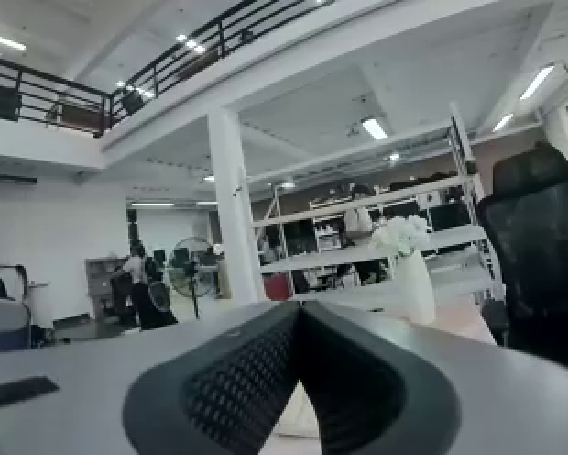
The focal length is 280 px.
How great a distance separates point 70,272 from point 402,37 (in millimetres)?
5745

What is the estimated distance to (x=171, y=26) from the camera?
511.1 centimetres

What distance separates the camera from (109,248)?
4882 millimetres

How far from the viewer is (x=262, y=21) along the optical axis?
243.8 centimetres

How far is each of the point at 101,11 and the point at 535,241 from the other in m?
7.524

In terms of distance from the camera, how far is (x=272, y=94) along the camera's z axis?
2421 millimetres

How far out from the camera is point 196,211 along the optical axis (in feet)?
21.448

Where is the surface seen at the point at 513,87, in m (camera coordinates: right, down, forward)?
(3.225, -1.808, 2.774)

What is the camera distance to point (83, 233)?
4.522 metres

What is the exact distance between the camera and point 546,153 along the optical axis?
2.721ft

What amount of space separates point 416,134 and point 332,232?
210.70 inches

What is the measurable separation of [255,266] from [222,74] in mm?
1875

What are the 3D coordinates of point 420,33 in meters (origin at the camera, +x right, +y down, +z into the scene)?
(1.061, -1.460, 1.641)

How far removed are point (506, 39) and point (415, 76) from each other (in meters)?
1.148

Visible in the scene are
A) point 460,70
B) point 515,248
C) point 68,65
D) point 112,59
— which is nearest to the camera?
point 515,248

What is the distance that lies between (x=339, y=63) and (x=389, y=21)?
0.536 meters

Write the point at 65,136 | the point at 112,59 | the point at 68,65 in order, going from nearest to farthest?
the point at 65,136
the point at 68,65
the point at 112,59

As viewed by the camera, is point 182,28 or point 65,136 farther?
point 182,28

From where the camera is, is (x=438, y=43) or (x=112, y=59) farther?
(x=112, y=59)

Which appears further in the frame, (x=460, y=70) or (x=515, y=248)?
(x=460, y=70)

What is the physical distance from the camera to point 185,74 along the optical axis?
317.4 centimetres

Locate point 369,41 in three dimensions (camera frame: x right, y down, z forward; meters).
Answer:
(0.655, -1.415, 1.749)

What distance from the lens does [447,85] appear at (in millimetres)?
2968
